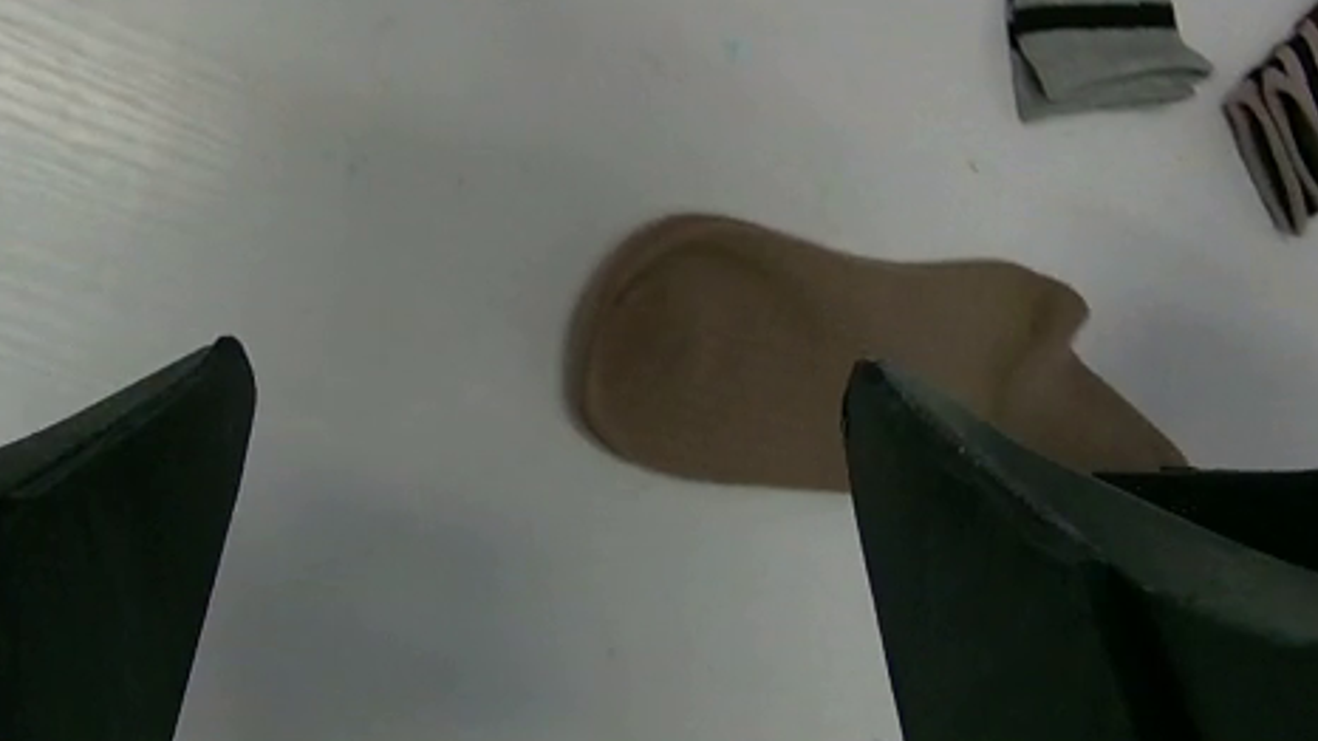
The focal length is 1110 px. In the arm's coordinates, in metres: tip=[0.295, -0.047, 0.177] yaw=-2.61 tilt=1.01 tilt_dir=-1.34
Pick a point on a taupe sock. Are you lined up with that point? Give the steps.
Taupe sock: pixel (722, 332)
Where the gripper would land if it went straight down: (314, 345)
Error right in the image ≈ 0.127 m
Error up in the image ≈ 0.004 m
Image right, in the arm's axes = (cos(yaw), sin(yaw)) = (cos(-2.61), sin(-2.61)) = (-0.862, -0.507)
Image up, in the arm's axes = (-sin(yaw), cos(yaw)) = (0.507, -0.862)
Move = error right * image right + error up * image up = 0.127 * (-0.862, -0.507) + 0.004 * (0.507, -0.862) = (-0.107, -0.068) m
Target = tip + move = (0.295, -0.047) + (-0.107, -0.068) = (0.188, -0.115) m
Length of the move = sqrt((-0.107)^2 + (-0.068)^2) = 0.127 m
Lined up (within 0.02 m)? 0.127 >= 0.02, so no
